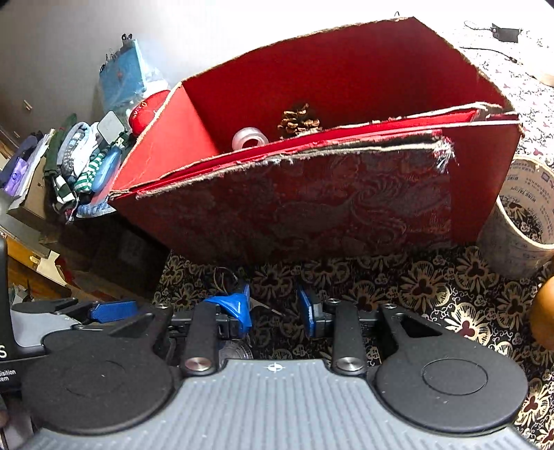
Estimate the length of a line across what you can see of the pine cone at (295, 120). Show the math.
Physical span ≈ 4.3 cm
Endpoints: (277, 126), (314, 116)
Apparent span = √((314 − 277)² + (126 − 116)²) = 38 px
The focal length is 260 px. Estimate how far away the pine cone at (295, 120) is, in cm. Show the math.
Depth = focal length × physical span ÷ apparent span = 260 × 4.3 ÷ 38 = 29.4 cm
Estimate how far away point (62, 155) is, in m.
0.479
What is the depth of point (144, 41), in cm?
55.1
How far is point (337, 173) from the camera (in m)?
0.123
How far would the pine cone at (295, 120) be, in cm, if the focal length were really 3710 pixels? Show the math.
Depth = focal length × physical span ÷ apparent span = 3710 × 4.3 ÷ 38 = 419.8 cm
